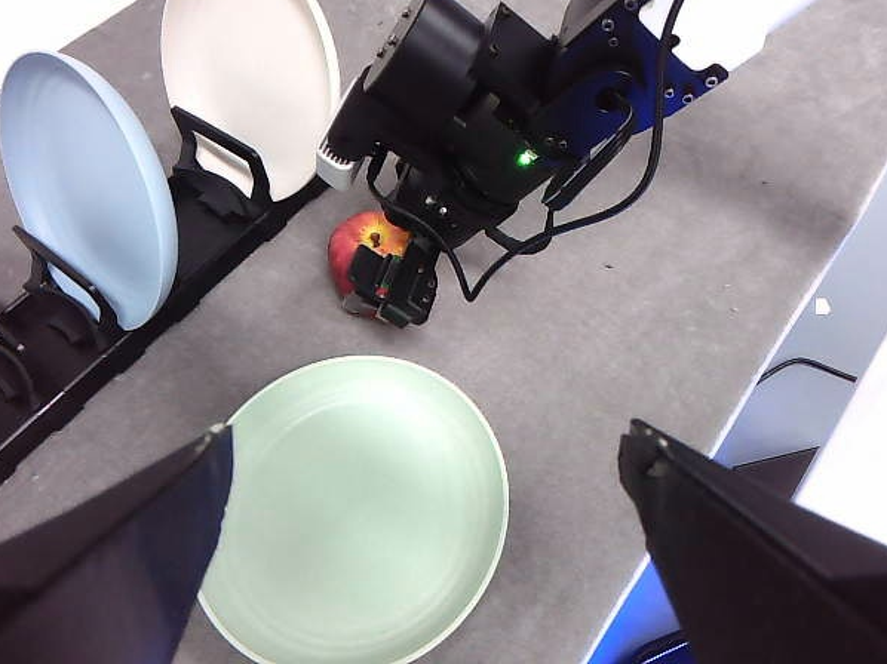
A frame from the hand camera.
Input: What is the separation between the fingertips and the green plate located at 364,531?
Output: 32.0 cm
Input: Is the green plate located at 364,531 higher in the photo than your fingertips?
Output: no
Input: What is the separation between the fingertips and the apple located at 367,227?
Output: 37.7 cm
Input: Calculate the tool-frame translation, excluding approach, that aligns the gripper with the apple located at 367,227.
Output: 4.6 cm to the left, then 4.5 cm down
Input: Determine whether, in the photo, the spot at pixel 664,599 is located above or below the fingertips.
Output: below
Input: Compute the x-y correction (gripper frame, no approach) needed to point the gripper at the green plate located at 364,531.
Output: 4.1 cm to the left, then 21.1 cm down
